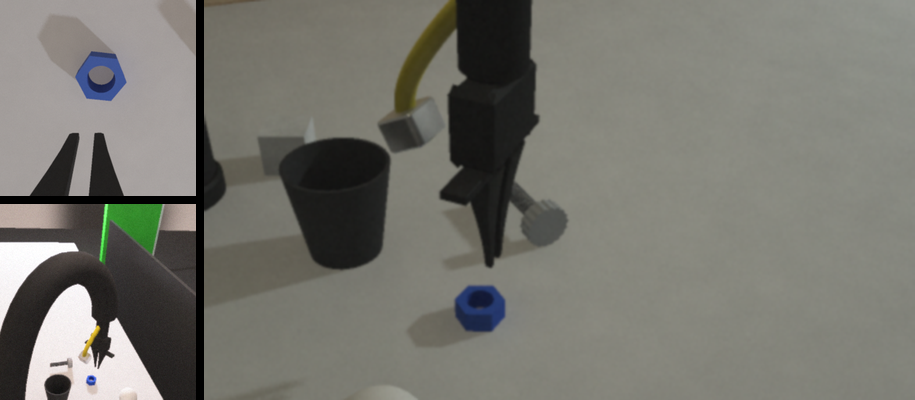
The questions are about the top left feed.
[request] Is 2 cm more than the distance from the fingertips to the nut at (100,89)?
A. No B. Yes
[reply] A. No
